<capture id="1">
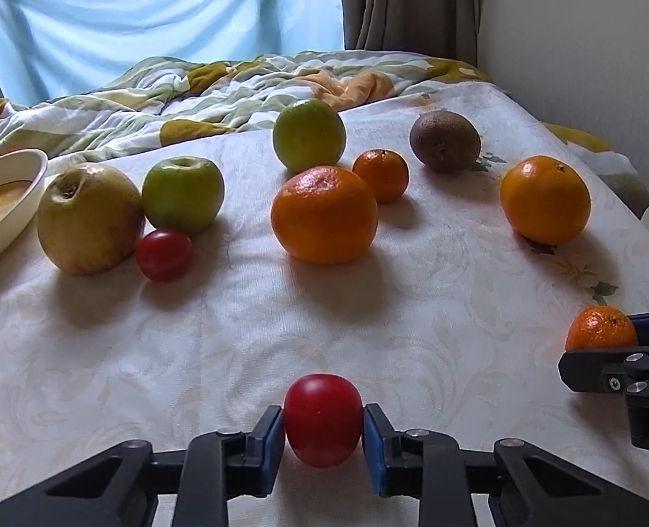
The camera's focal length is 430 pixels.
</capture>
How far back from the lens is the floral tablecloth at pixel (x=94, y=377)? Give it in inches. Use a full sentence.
Seen from the camera, the floral tablecloth at pixel (x=94, y=377) lies at a depth of 7.1 inches.

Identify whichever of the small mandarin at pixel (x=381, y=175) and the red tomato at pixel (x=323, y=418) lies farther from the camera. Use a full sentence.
Of the pair the small mandarin at pixel (x=381, y=175) and the red tomato at pixel (x=323, y=418), the one farther out is the small mandarin.

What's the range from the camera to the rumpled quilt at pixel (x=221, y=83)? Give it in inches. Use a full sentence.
The depth at the rumpled quilt at pixel (x=221, y=83) is 40.1 inches.

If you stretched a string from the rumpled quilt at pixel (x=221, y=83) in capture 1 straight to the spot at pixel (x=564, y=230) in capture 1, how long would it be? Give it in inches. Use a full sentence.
A straight line from the rumpled quilt at pixel (x=221, y=83) in capture 1 to the spot at pixel (x=564, y=230) in capture 1 would be 39.3 inches long.

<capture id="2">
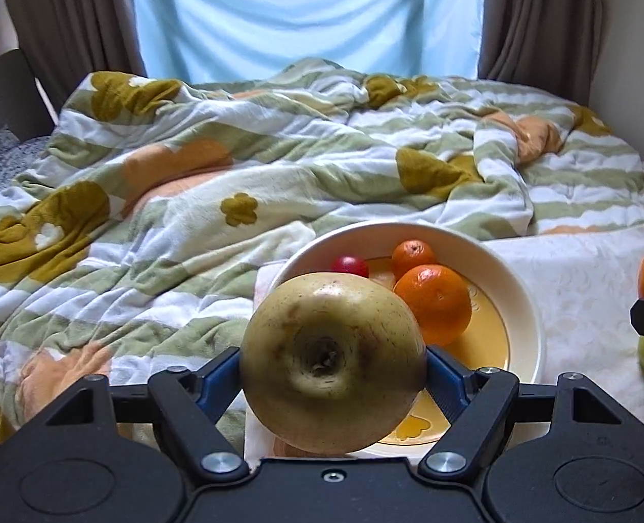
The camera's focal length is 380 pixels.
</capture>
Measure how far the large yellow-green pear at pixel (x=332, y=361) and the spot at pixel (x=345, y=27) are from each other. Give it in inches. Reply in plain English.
Straight-line distance, the large yellow-green pear at pixel (x=332, y=361) to the spot at pixel (x=345, y=27): 54.2 inches.

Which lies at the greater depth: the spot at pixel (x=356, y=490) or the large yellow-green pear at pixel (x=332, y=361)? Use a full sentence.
Measured from the camera, the farther of the spot at pixel (x=356, y=490) and the large yellow-green pear at pixel (x=332, y=361) is the large yellow-green pear at pixel (x=332, y=361).

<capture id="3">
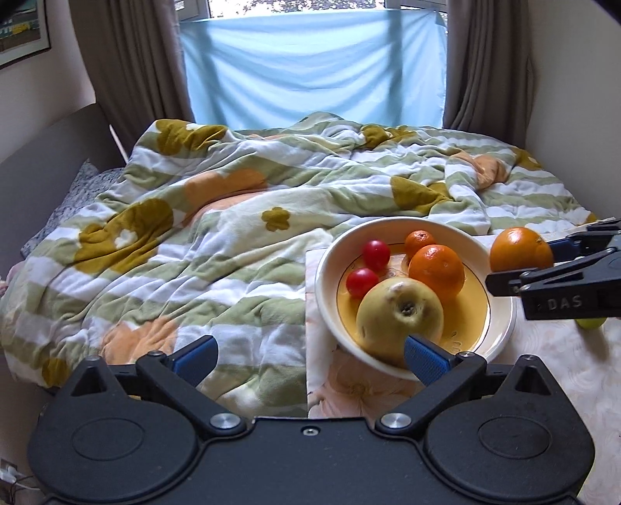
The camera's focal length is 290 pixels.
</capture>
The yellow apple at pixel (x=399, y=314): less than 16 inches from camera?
yes

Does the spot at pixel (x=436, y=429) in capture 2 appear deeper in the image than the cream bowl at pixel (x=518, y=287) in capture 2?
no

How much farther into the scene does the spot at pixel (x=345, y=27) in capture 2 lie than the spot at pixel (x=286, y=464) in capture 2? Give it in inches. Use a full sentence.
The depth gap between the spot at pixel (x=286, y=464) in capture 2 and the farther spot at pixel (x=345, y=27) in capture 2 is 44.0 inches.

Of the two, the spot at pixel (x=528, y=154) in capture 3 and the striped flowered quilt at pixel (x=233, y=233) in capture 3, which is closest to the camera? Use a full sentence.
Out of the spot at pixel (x=528, y=154) in capture 3 and the striped flowered quilt at pixel (x=233, y=233) in capture 3, closest to the camera is the striped flowered quilt at pixel (x=233, y=233) in capture 3.

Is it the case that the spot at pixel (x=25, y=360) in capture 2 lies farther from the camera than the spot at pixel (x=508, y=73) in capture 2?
no

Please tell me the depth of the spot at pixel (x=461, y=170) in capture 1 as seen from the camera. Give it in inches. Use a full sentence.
The depth of the spot at pixel (x=461, y=170) in capture 1 is 11.4 inches.

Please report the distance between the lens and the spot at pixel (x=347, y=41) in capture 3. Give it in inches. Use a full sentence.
The depth at the spot at pixel (x=347, y=41) in capture 3 is 39.7 inches.

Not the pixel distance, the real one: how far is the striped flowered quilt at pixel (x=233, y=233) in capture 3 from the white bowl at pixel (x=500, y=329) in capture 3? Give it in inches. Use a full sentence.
The real-world distance between the striped flowered quilt at pixel (x=233, y=233) in capture 3 and the white bowl at pixel (x=500, y=329) in capture 3 is approximately 21.3 inches.

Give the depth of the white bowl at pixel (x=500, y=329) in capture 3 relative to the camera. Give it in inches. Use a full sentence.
The distance between the camera and the white bowl at pixel (x=500, y=329) in capture 3 comes out to 8.2 inches.

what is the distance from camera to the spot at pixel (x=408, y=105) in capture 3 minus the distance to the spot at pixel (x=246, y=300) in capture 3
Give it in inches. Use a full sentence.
The spot at pixel (x=408, y=105) in capture 3 sits deeper in the scene than the spot at pixel (x=246, y=300) in capture 3, by 28.6 inches.

